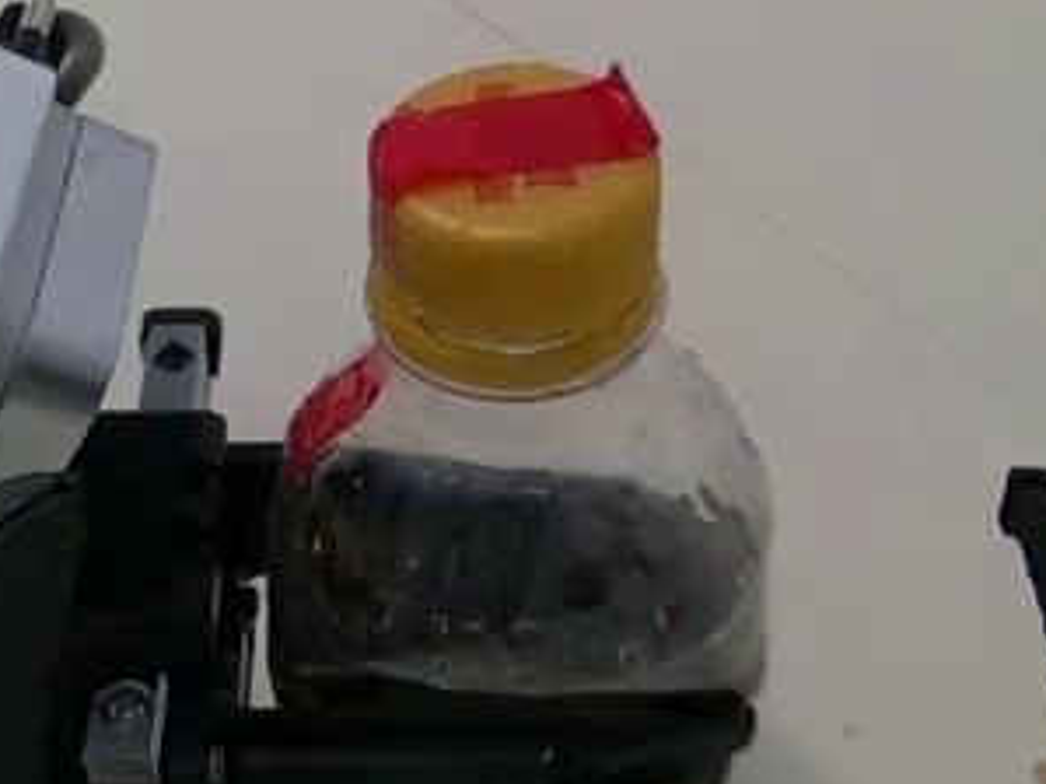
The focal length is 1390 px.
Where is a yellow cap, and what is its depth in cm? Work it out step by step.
Pixel: (512, 211)
Edges: (516, 64), (516, 397)
Apparent size = 397 - 64 = 333 px
Physical size ~ 3.4 cm
Distance = focal length * physical size / apparent size = 1390 * 3.4 / 333 = 14.2 cm
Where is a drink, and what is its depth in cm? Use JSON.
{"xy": [512, 558], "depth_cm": 16.2}
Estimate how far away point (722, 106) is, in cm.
42.5
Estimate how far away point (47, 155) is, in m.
0.147
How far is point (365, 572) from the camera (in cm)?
16.9
